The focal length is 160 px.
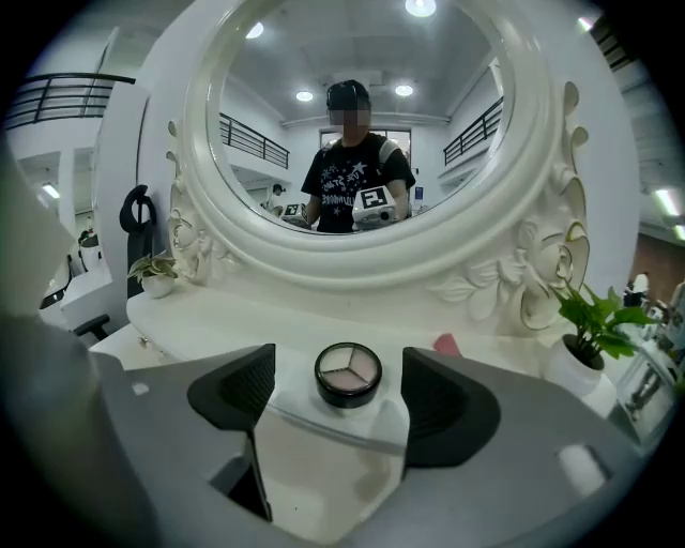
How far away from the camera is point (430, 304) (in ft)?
0.488

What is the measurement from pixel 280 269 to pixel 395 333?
5.59 inches

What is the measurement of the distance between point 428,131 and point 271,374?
5.828 metres

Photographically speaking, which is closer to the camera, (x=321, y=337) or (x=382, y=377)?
(x=382, y=377)

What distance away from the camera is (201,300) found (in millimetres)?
210

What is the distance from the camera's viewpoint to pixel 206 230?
0.673 ft

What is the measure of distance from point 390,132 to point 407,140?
0.520 meters

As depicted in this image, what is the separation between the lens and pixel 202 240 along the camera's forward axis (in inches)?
8.30

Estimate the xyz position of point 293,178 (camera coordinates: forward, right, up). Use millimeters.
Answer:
(4337, -1374, 2723)

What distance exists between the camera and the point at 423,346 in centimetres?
14.4

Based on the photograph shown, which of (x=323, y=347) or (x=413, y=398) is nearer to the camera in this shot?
(x=413, y=398)

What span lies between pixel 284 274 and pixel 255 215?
0.272 ft

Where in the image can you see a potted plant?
(591,322)

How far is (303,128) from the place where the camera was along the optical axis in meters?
3.699

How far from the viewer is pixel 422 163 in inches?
154.08

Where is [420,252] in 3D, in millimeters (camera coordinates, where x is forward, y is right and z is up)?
(125, 66, 15)

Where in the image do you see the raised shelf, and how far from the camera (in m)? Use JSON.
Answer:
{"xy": [215, 322], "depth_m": 0.167}

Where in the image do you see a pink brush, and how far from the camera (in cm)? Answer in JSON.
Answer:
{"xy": [448, 346], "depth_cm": 12.7}

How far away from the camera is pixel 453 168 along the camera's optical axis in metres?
3.527

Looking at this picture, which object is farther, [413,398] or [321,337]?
[321,337]
